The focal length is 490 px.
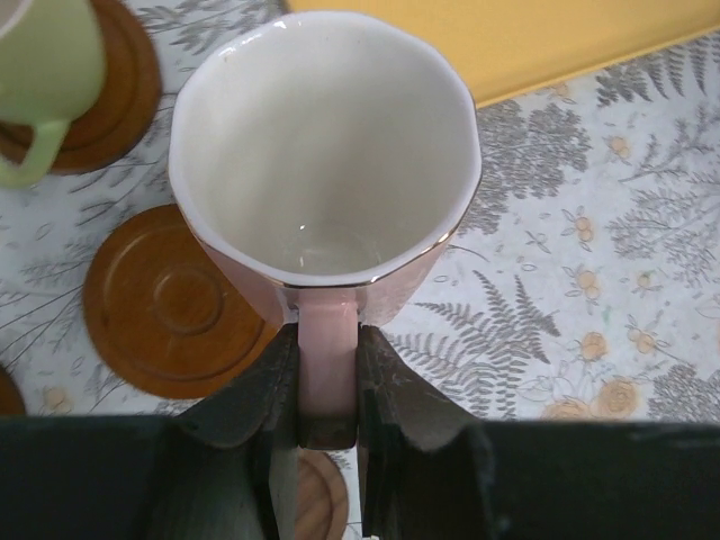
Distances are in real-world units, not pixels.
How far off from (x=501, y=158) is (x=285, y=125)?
0.675ft

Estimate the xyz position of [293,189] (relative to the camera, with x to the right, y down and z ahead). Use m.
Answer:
(-0.024, -0.028, 0.169)

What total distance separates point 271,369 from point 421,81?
0.280 ft

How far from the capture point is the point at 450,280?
0.307m

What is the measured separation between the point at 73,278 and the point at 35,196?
0.051 metres

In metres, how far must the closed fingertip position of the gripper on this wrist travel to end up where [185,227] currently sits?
0.156

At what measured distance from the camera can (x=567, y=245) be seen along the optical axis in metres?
0.323

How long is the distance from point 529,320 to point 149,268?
0.235m

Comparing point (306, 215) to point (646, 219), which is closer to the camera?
point (306, 215)

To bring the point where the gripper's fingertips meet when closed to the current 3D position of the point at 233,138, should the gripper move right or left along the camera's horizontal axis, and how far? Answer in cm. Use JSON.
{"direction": "left", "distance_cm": 2.8}

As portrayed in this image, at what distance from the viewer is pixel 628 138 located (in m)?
0.334

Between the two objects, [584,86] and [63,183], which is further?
[584,86]

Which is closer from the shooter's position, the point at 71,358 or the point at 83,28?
the point at 83,28

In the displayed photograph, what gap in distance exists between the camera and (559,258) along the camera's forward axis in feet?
1.053

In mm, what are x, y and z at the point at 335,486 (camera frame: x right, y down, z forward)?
(-14, 128, 283)

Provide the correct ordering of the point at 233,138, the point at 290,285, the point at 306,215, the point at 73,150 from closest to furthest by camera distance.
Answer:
the point at 290,285, the point at 233,138, the point at 306,215, the point at 73,150

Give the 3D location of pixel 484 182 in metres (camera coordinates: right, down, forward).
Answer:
(0.079, -0.056, 0.313)

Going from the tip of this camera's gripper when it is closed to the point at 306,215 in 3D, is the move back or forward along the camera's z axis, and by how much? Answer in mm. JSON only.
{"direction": "forward", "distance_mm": 33}

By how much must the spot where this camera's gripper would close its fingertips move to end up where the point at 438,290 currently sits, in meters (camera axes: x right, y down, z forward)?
(0.056, -0.007, 0.156)

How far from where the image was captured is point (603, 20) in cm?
33.1

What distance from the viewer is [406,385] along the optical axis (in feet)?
0.305

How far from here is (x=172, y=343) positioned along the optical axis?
0.267 metres

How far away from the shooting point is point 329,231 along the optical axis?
0.189 m

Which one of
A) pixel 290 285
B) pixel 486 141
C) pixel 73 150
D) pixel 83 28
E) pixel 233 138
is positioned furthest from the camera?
pixel 486 141

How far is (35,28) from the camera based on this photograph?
0.174 meters

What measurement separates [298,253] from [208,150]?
0.067m

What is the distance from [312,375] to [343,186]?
0.078 metres
